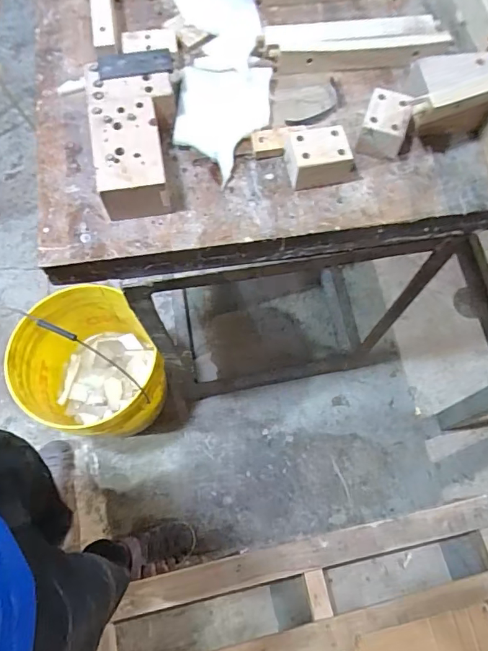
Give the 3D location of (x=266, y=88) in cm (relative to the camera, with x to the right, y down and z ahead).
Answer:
(3.1, -32.9, 65.3)

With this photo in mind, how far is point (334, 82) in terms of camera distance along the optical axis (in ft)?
2.250

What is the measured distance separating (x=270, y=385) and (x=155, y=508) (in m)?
0.456

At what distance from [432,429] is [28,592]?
112.3cm

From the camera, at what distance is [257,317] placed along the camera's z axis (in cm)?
140.6

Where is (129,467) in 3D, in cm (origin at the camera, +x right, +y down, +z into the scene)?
(-31.7, 39.2, 127.1)

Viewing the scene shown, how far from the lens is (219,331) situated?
1386 millimetres

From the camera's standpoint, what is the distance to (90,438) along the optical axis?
128.6cm

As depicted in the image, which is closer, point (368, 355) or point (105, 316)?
point (105, 316)

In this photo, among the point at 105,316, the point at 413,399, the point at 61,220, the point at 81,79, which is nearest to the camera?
the point at 61,220

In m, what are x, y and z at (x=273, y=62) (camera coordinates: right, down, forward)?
(0.043, -0.374, 0.668)

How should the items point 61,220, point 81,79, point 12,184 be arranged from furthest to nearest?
point 12,184 > point 81,79 > point 61,220

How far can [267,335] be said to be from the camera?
1.398 m

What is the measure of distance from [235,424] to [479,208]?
87.8 centimetres

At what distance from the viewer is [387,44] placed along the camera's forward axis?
683mm

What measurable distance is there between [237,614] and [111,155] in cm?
110.4

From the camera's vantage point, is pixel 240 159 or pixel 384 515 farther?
pixel 384 515

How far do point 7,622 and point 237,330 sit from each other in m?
1.039

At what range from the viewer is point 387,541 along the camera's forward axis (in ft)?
3.593

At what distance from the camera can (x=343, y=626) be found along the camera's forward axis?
3.422 ft

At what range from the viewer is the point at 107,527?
1.209 meters

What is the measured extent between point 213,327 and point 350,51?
2.800ft

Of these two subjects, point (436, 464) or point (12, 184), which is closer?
point (436, 464)
